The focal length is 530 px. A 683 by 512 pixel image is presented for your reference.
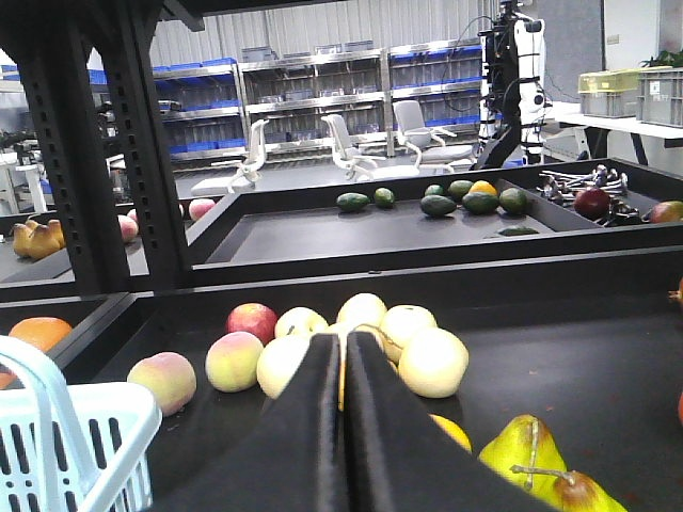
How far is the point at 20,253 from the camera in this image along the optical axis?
56.51 inches

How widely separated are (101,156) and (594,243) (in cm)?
86.3

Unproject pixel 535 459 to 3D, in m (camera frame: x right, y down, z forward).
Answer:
(0.153, 0.170, 0.413)

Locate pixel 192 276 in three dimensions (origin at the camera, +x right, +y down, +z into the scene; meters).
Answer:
(-0.261, 0.064, 0.945)

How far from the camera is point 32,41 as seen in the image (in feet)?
2.63

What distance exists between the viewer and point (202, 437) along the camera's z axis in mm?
604

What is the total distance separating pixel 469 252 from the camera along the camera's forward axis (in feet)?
3.06

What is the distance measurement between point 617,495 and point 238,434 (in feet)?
1.25

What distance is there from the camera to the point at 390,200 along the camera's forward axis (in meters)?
1.54

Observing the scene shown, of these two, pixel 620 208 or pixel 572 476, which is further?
pixel 620 208

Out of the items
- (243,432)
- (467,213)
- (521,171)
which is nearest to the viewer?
(243,432)

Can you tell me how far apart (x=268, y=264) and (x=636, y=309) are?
593mm

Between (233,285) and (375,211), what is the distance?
72.8 cm

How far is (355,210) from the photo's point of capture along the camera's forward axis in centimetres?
154.7

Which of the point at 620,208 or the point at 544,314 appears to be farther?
the point at 620,208

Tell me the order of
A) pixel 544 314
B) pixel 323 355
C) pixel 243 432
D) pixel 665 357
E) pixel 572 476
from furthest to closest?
pixel 544 314 → pixel 665 357 → pixel 243 432 → pixel 572 476 → pixel 323 355

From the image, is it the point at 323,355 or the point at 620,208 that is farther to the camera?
the point at 620,208

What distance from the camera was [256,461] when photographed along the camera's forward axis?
2.70 inches

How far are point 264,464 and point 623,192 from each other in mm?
1562

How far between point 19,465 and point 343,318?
15.90 inches

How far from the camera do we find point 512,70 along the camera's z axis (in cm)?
233.8

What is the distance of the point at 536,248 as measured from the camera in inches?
36.57

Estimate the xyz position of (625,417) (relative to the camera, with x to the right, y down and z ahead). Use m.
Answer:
(0.300, 0.184, 0.555)
